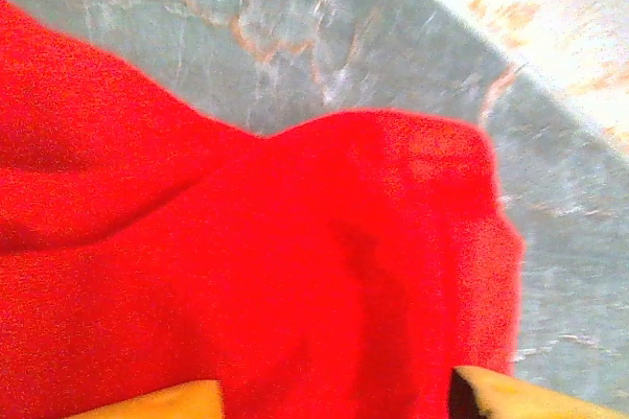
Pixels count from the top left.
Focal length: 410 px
> The red cloth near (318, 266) — how much sideways and how much up or down to line up? [millimetres] Return JSON. Positive means right and up.
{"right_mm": -4, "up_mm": 15}
